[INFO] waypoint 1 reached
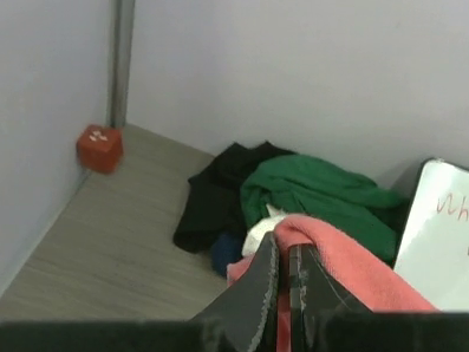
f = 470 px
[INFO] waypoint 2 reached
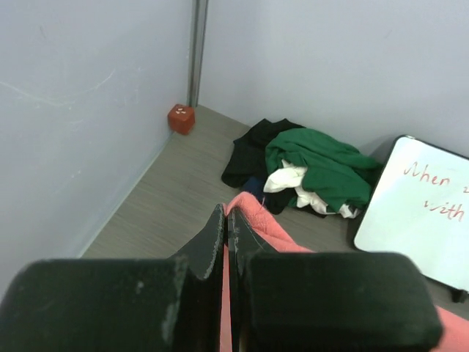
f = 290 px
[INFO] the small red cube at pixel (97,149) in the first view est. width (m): 0.078
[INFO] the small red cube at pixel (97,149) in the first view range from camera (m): 0.754
